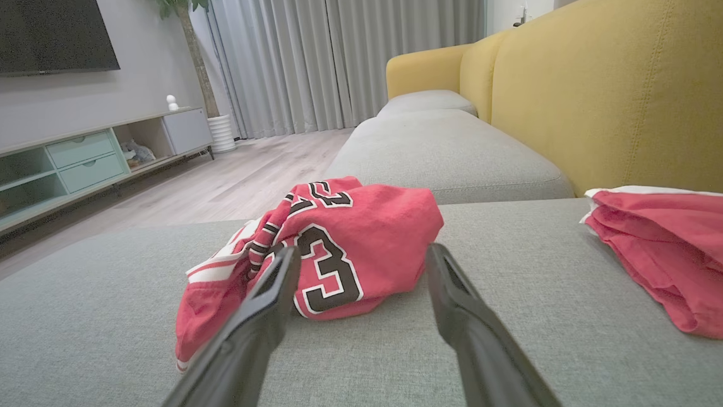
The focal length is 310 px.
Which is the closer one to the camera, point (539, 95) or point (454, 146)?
point (454, 146)

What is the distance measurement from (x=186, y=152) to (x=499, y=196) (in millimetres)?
2766

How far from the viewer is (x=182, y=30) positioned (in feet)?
10.52

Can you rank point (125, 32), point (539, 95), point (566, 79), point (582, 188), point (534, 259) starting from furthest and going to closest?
point (125, 32), point (539, 95), point (566, 79), point (582, 188), point (534, 259)

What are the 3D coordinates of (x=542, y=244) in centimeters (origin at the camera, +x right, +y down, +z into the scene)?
(18.3, 4.2, 31.2)

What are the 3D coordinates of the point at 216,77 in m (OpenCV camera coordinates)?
(-1.698, -1.475, 3.738)

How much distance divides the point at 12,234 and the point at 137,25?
1945 millimetres

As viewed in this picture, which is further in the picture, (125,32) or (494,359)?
(125,32)

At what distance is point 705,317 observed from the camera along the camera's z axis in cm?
19.0

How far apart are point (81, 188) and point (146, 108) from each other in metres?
1.16

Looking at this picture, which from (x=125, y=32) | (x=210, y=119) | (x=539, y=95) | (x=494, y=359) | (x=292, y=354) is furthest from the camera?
(x=210, y=119)

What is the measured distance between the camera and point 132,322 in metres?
0.28

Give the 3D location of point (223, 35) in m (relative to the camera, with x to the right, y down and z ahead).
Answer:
(-1.574, -1.920, 3.662)

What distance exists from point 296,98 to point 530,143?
3.30 meters

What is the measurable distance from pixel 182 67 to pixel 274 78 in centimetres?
96.8

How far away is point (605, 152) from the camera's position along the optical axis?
1.831ft

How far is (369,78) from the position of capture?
3.58 m

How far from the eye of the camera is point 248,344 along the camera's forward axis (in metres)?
0.07

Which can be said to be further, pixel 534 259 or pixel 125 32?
pixel 125 32

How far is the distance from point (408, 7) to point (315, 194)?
363.6 centimetres

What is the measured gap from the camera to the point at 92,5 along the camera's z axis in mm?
2216

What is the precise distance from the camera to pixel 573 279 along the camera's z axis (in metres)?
0.26

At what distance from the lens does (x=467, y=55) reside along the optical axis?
2255mm
